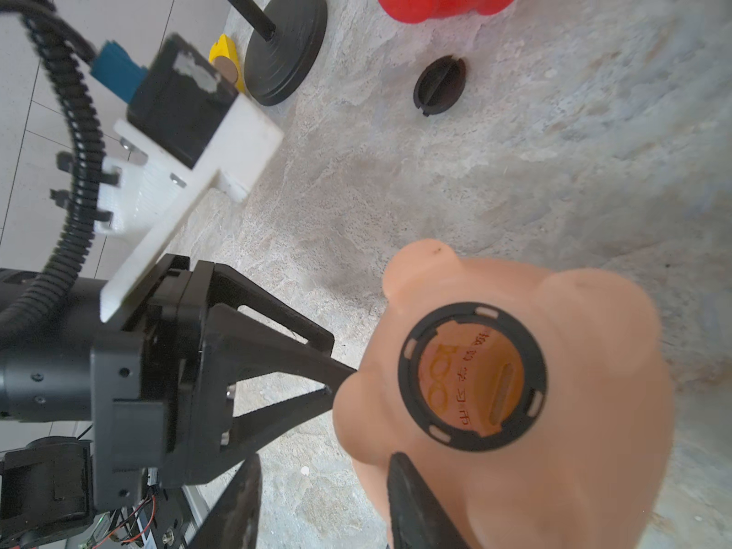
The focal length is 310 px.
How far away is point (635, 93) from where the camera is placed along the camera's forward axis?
7.01 inches

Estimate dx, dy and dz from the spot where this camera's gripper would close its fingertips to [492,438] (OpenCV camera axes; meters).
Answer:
(0.049, -0.010, 0.002)

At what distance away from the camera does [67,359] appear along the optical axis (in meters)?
0.103

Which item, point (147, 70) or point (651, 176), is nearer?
point (147, 70)

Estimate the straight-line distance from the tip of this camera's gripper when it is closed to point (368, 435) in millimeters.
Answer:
20

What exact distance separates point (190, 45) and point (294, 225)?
198 millimetres

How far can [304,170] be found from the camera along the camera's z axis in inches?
11.86

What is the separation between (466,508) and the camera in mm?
87

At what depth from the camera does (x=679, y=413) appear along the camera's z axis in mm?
148

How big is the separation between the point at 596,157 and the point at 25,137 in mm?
644

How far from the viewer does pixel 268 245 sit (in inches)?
12.30

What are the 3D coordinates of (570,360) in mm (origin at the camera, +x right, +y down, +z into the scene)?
(54, 22, 90)

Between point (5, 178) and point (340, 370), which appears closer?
point (340, 370)

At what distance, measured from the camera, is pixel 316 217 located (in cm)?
28.2

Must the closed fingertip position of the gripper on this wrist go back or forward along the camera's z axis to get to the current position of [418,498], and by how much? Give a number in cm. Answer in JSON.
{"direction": "back", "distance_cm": 1.8}

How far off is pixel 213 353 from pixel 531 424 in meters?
0.102

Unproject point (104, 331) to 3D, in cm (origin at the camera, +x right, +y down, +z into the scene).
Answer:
(-8.2, 1.7, 8.6)

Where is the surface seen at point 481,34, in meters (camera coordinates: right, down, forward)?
(0.075, -0.150, 0.228)

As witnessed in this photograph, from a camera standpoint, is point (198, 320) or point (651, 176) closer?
point (198, 320)

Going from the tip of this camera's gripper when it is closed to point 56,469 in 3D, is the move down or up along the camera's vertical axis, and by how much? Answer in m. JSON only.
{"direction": "down", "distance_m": 0.132}

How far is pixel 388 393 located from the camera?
10.9 centimetres

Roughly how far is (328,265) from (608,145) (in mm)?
186

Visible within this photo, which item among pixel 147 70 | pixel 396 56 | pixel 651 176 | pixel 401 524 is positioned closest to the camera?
pixel 401 524

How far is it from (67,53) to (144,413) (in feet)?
0.366

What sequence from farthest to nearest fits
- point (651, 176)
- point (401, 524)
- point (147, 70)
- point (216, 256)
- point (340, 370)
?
point (216, 256)
point (651, 176)
point (340, 370)
point (147, 70)
point (401, 524)

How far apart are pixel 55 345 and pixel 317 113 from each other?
0.276m

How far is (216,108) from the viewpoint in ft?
0.348
